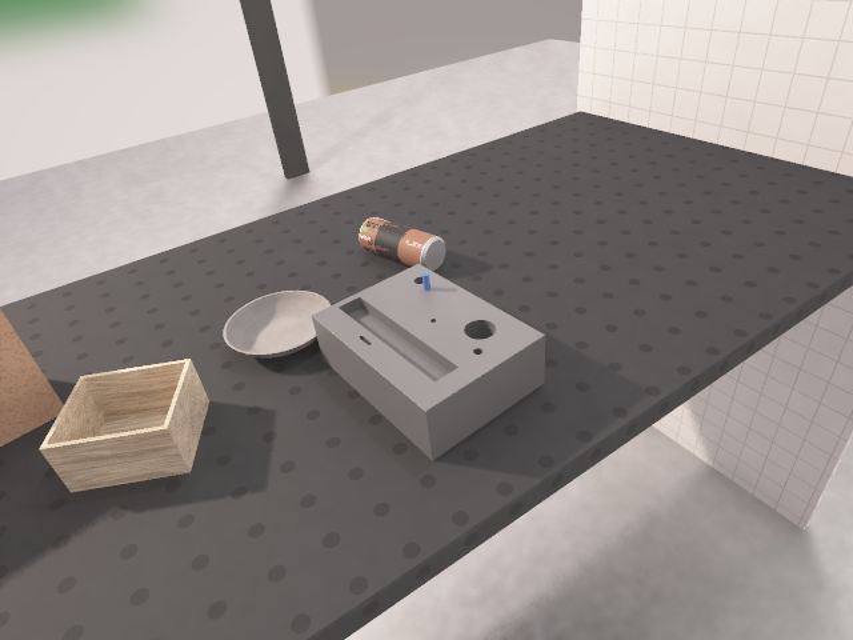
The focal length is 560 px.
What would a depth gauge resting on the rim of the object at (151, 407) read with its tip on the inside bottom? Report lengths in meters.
0.06
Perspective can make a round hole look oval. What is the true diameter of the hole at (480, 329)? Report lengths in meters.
0.03
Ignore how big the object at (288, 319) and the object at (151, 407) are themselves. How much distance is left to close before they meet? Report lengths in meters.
0.06
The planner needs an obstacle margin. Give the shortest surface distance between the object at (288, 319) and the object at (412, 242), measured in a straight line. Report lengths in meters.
0.13
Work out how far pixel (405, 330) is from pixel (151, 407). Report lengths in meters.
0.30
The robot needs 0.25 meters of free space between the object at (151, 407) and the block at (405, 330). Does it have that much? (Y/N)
N
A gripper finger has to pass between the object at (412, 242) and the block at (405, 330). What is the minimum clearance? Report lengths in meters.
0.07
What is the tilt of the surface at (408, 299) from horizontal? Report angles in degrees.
0
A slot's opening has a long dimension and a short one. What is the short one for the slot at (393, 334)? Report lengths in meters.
0.03
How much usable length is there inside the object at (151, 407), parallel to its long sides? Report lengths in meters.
0.11
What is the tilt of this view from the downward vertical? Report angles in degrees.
54
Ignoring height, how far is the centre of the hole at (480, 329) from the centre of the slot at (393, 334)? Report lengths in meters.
0.09
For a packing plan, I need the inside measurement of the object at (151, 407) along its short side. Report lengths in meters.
0.09
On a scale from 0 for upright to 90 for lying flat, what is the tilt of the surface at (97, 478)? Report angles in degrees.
0
